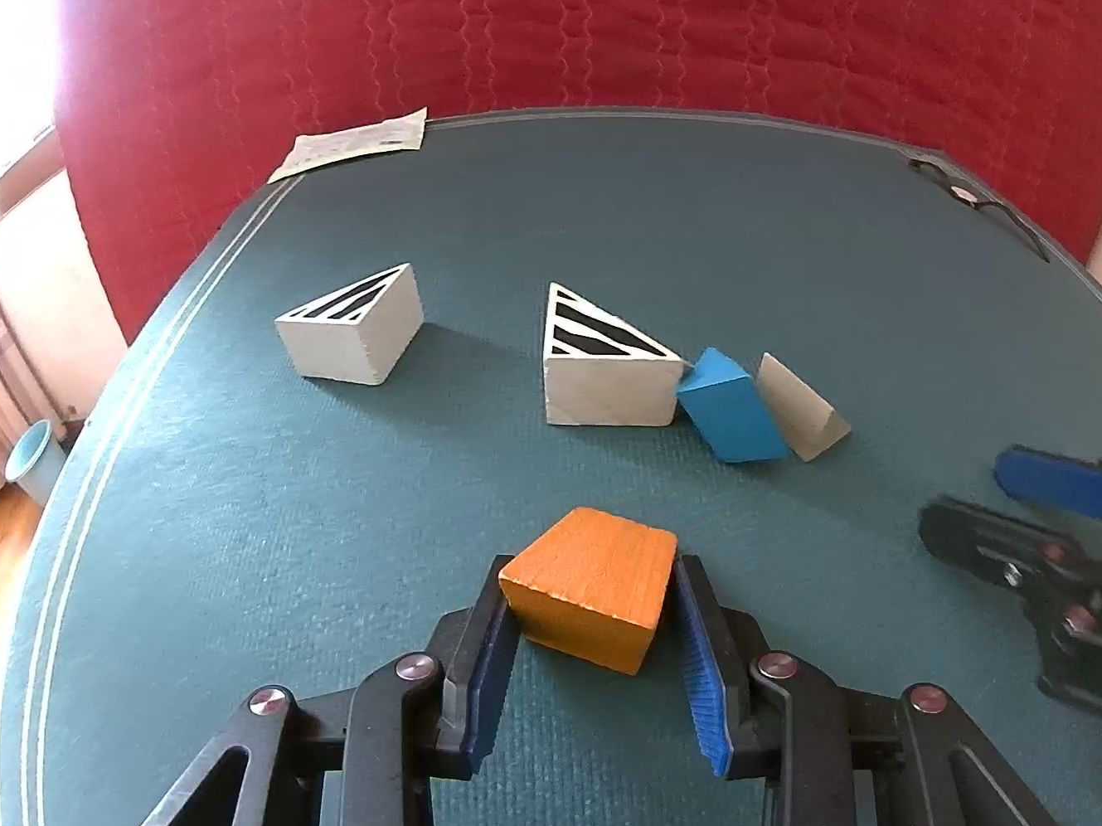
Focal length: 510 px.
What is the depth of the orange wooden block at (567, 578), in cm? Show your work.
Actual span: about 3.0 cm
Opposite edges: (509, 561), (663, 608)
Span in the image = sqrt((663 - 509)^2 + (608 - 561)^2) = 161 px
Depth = focal length * actual span / span in the image = 510 * 3.0 / 161 = 9.5 cm
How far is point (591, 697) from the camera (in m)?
0.114
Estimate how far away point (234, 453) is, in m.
0.159
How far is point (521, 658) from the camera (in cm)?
12.0
